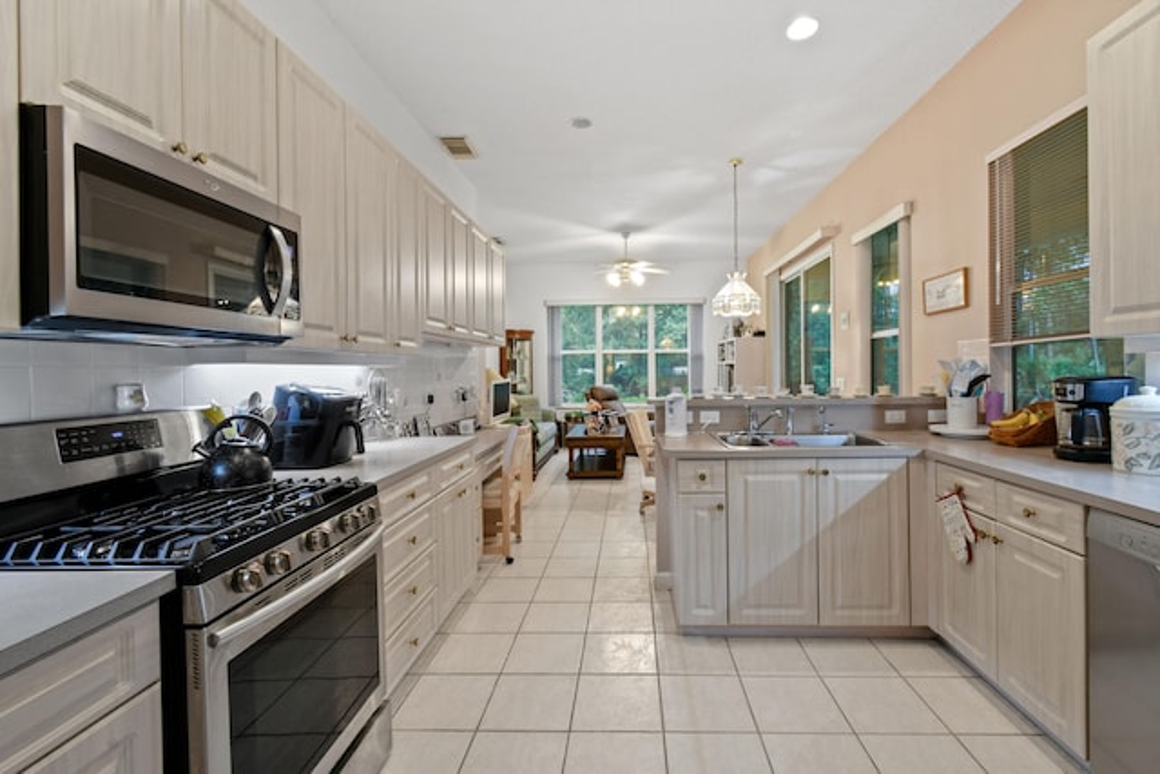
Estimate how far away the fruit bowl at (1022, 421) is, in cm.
247.9
